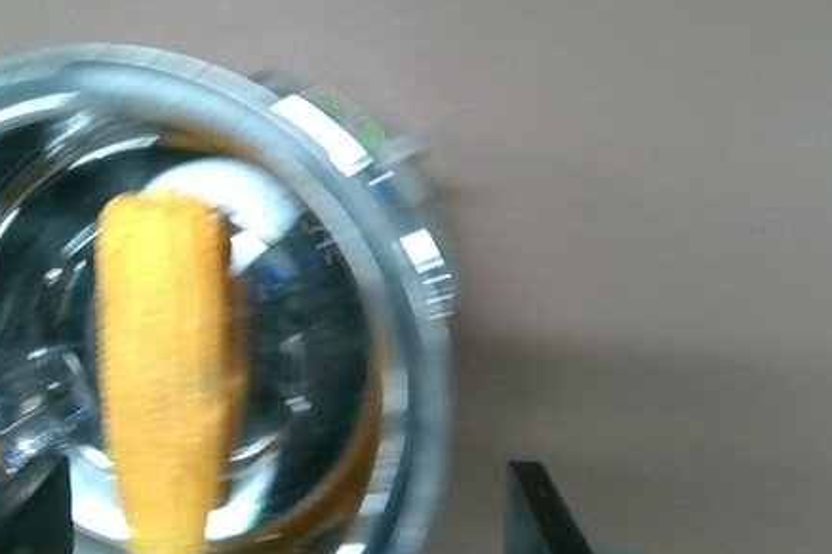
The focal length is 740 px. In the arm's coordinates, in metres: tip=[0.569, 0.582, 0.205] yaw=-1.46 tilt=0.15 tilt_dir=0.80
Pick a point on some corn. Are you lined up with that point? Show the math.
Corn: pixel (168, 389)
Spot straight below the gripper: (352, 346)
Gap right in the image ≈ -0.066 m
Gap up in the image ≈ -0.008 m
Image right, in the arm's axes = (cos(yaw), sin(yaw)) = (cos(-1.46), sin(-1.46)) = (0.111, -0.994)
Image up, in the arm's axes = (-sin(yaw), cos(yaw)) = (0.994, 0.111)
Move = gap right × image right + gap up × image up = -0.066 × (0.111, -0.994) + (-0.008) × (0.994, 0.111) = (-0.015, 0.065) m
Goal = tip + move = (0.569, 0.582) + (-0.015, 0.065) = (0.554, 0.647) m
Length of the move = √((-0.015)² + 0.065²) = 0.067 m
Lined up (within 0.02 m)? 0.067 ≥ 0.02, so no
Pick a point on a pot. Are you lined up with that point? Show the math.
Pot: pixel (406, 322)
Spot straight below the gripper: (352, 346)
Gap right in the image ≈ 0.025 m
Gap up in the image ≈ 0.023 m
Image right, in the arm's axes = (cos(yaw), sin(yaw)) = (cos(-1.46), sin(-1.46)) = (0.111, -0.994)
Image up, in the arm's axes = (-sin(yaw), cos(yaw)) = (0.994, 0.111)
Move = gap right × image right + gap up × image up = 0.025 × (0.111, -0.994) + 0.023 × (0.994, 0.111) = (0.026, -0.022) m
Goal = tip + move = (0.569, 0.582) + (0.026, -0.022) = (0.595, 0.560) m
Length of the move = √(0.026² + (-0.022)²) = 0.034 m
Lined up (within 0.02 m)? 0.034 ≥ 0.02, so no
